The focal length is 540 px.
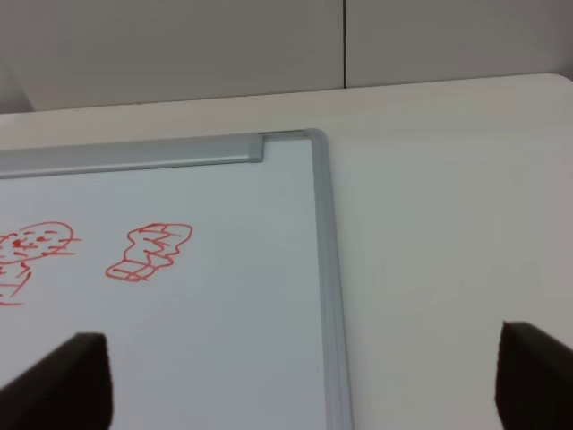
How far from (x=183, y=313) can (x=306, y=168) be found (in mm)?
207

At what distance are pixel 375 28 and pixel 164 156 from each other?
290 mm

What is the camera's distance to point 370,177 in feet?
1.82

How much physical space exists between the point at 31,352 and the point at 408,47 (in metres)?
0.52

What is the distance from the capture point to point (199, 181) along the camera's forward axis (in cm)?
56.7

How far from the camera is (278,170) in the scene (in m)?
0.57

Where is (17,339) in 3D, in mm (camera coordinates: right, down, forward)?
(-222, 100, 453)

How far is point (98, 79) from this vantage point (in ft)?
2.25

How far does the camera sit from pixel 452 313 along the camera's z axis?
1.395 ft

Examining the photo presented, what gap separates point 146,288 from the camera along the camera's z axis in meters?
0.47

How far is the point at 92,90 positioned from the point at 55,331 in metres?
0.36

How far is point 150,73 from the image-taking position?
2.230 feet

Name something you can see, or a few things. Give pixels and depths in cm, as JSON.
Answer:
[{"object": "doodle", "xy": [148, 253], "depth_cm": 50.3}]

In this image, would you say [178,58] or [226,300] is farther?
[178,58]

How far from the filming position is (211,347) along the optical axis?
42.3 centimetres

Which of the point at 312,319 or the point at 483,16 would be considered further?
the point at 483,16

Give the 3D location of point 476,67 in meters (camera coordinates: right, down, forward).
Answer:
(0.240, -0.189, 0.680)

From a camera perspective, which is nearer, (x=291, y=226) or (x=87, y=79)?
(x=291, y=226)
